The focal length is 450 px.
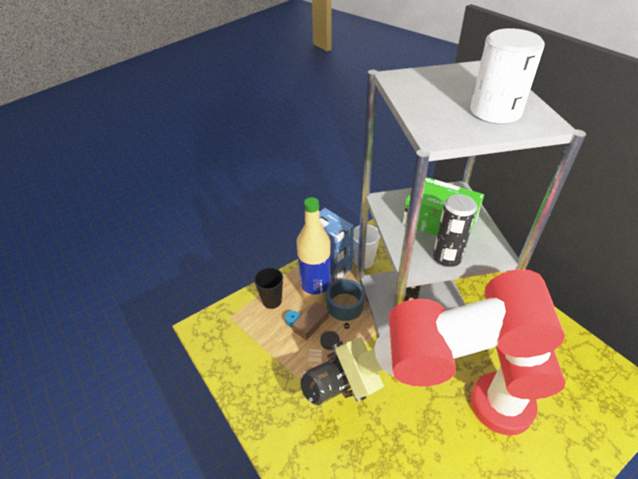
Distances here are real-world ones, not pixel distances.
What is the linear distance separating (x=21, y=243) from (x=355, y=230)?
1.942 metres

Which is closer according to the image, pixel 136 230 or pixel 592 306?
pixel 592 306

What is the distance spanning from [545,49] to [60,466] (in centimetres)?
186.9

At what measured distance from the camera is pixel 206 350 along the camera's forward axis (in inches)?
41.07

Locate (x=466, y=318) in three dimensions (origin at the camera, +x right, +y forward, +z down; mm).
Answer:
(226, 689, 120)

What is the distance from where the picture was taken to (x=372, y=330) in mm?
1071

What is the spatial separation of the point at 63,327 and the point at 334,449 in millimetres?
1517

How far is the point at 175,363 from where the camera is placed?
5.831 feet

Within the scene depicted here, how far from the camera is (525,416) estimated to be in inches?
34.73

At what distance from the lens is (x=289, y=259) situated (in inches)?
85.12

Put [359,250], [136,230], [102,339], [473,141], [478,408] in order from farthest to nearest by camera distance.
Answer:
[136,230], [102,339], [359,250], [478,408], [473,141]

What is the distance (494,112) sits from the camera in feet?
2.112

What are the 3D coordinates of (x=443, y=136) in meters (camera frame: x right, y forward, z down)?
(0.175, 0.638, -0.146)

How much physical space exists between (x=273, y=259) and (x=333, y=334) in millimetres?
1143

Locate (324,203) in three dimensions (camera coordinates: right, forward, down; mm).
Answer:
(28, 2445, -192)

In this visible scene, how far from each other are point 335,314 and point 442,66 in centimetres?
59.0

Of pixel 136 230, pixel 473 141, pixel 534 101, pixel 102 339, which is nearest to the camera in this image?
pixel 473 141

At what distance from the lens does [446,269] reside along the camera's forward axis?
0.821m

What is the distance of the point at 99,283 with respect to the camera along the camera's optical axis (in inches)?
82.00

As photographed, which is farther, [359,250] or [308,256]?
[359,250]

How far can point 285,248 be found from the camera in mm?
2212

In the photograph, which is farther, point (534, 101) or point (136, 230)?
point (136, 230)

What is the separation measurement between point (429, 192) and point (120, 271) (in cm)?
172.3
